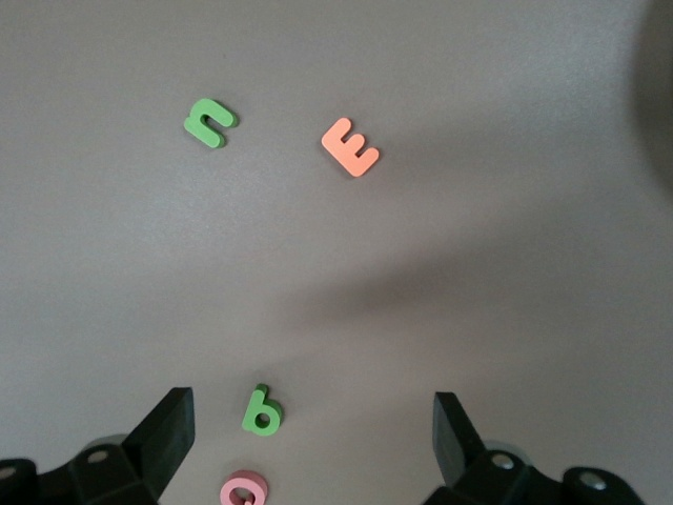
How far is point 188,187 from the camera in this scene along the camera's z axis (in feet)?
0.83

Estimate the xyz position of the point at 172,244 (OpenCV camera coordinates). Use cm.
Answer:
(-10.7, -0.8, 26.0)

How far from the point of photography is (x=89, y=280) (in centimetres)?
26.8

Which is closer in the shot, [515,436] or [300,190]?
[300,190]

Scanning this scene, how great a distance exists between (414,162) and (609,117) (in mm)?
114

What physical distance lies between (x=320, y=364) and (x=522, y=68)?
0.22 meters

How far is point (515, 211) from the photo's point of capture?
0.806 feet

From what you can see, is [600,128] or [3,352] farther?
[3,352]

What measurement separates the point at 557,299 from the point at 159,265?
25.5 centimetres

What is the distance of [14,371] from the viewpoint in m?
0.28

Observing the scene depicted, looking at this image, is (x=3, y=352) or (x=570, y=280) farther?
(x=3, y=352)

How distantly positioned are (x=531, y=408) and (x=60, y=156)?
34.5 centimetres

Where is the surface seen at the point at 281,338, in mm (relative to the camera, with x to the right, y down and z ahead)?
(-39, 54, 269)

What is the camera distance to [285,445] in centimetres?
28.6

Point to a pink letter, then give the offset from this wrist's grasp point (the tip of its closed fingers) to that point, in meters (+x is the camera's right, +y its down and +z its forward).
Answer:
(244,490), offset (-0.059, 0.108, 0.130)

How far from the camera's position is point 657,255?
0.25 meters

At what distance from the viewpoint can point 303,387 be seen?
10.86 inches

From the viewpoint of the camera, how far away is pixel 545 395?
269 mm
